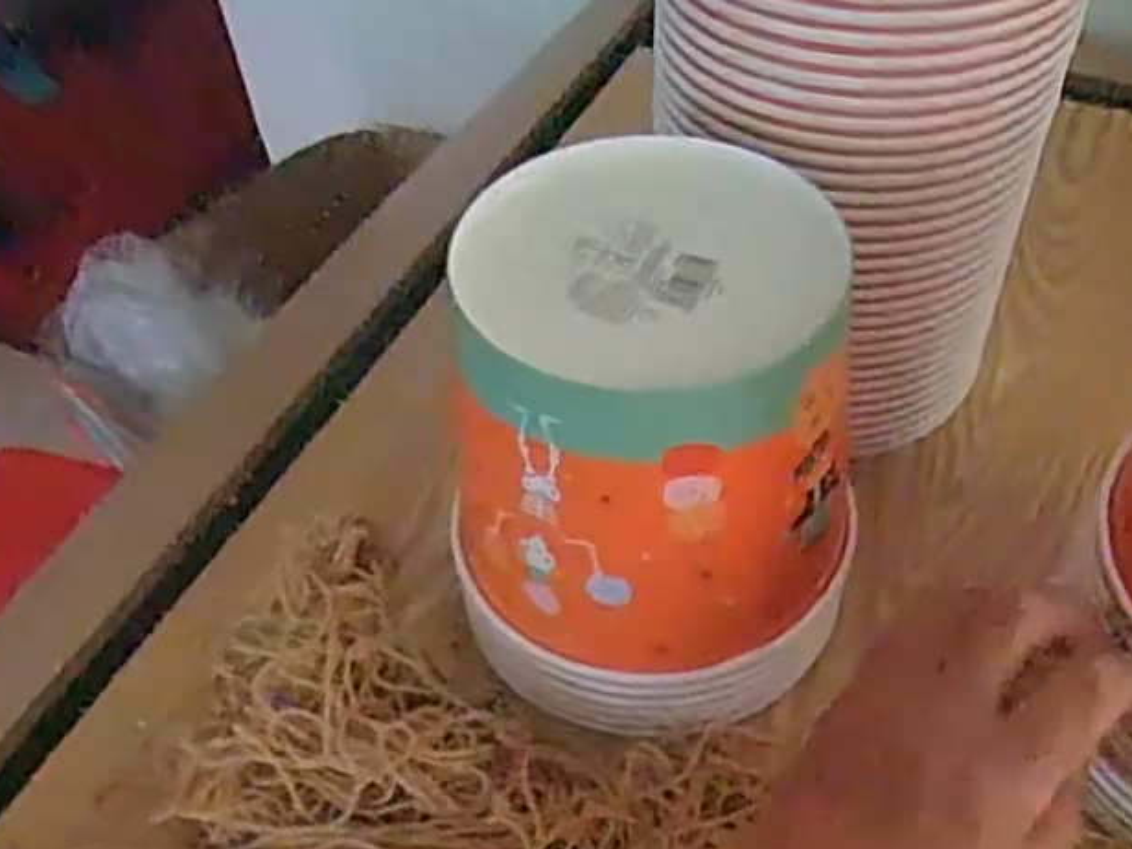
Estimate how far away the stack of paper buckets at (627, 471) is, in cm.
41.5
